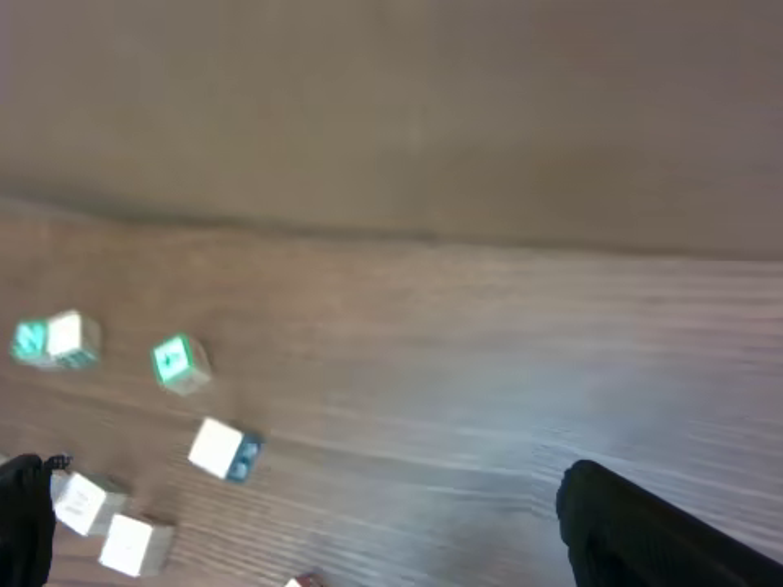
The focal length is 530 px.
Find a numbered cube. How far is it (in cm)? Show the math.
Position in the image: (180, 357)
Edges: (167, 339), (194, 392)
Apparent size = sqrt((194 - 167)**2 + (392 - 339)**2) = 59 px
Real size ~ 4.5 cm
Depth = focal length * real size / apparent size = 530 * 4.5 / 59 = 40.4 cm
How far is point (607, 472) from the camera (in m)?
0.084
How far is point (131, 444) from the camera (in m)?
0.406
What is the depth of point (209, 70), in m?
0.286
